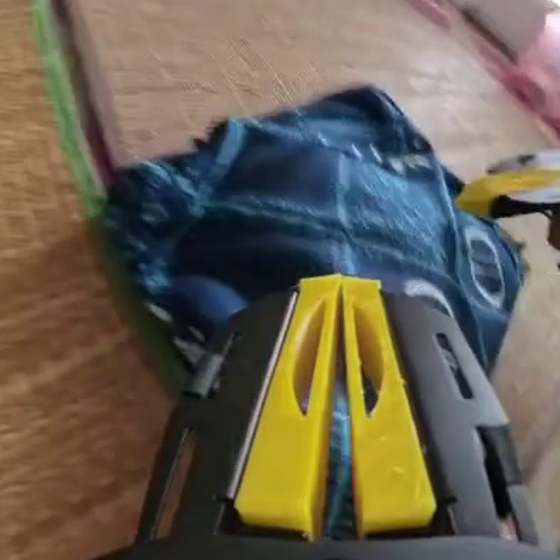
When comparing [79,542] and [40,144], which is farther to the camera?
[40,144]

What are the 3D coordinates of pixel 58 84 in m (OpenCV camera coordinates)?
(-0.186, -0.155, 0.280)

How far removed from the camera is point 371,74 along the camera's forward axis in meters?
0.545

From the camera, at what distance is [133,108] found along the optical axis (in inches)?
12.20

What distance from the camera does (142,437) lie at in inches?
7.81

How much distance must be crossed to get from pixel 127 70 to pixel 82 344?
0.258m

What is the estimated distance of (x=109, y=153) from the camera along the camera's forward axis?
0.912 ft

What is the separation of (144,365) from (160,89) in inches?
9.80

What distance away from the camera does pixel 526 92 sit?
3.230ft

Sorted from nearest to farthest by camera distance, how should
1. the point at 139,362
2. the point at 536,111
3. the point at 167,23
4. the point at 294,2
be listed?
the point at 139,362
the point at 167,23
the point at 294,2
the point at 536,111

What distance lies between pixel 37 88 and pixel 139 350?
22.7 cm

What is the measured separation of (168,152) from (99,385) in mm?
185

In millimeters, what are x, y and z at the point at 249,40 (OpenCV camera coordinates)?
(-48, -298, 448)

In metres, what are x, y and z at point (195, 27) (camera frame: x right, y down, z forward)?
(-0.110, -0.295, 0.416)

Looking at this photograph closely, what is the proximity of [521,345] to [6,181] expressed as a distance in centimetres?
48.4

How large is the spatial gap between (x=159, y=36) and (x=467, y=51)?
942 mm

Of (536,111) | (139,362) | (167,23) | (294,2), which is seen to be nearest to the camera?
(139,362)

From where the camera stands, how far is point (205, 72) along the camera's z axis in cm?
37.6

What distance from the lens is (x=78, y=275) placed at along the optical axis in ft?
0.741

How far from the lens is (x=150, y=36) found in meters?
0.370

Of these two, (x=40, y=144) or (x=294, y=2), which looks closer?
(x=40, y=144)

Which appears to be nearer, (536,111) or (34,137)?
(34,137)

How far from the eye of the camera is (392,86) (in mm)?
553
